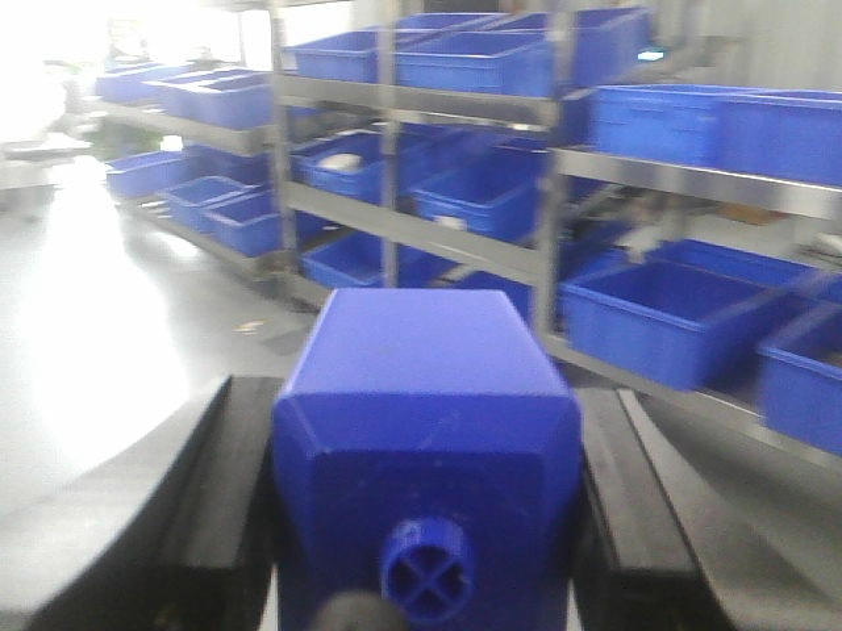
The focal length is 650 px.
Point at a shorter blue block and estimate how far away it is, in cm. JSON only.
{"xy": [421, 421], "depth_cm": 8.4}
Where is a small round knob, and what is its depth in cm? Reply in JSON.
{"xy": [424, 569], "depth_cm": 8.2}
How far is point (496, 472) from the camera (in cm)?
8.2
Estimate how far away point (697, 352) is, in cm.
143.9
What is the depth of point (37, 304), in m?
2.966
